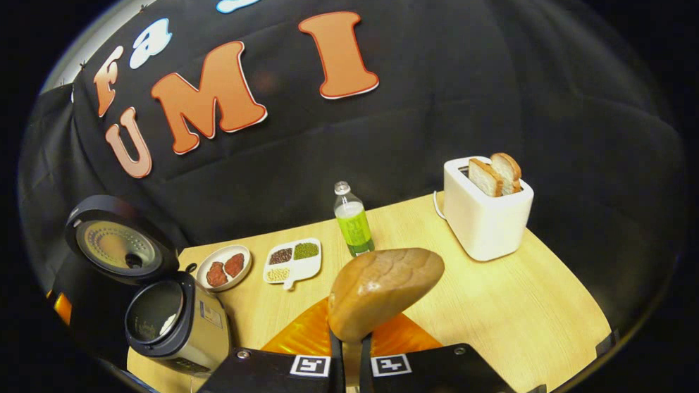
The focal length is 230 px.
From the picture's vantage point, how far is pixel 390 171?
651mm

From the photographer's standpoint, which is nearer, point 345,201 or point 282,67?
point 345,201

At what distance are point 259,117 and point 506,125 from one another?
75.7 centimetres

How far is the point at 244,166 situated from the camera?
615mm

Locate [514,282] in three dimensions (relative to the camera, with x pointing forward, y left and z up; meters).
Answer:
(0.307, -0.304, -0.180)

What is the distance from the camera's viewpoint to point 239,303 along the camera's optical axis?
1.424 feet

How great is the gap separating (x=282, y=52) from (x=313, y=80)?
126mm

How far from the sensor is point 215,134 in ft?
1.817

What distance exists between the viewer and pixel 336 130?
580mm

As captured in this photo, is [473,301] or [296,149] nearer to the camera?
[473,301]

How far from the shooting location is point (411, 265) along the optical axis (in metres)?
0.079

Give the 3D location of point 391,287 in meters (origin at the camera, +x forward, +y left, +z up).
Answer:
(0.073, -0.015, -0.037)

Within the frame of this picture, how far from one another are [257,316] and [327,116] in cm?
57.3

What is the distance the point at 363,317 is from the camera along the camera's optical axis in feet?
0.261

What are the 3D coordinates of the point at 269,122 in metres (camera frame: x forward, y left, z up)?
(0.555, 0.216, 0.226)

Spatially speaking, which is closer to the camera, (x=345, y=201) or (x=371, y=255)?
(x=371, y=255)

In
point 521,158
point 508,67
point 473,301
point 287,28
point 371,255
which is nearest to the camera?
point 371,255

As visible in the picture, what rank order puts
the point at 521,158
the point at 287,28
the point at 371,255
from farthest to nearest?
the point at 521,158 → the point at 287,28 → the point at 371,255

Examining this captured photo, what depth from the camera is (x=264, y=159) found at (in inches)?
23.97

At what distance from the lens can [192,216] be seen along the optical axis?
692mm

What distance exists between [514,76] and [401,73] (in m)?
0.403

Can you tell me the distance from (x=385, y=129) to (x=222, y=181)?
1.726 ft

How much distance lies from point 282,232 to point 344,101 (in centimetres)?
47.8
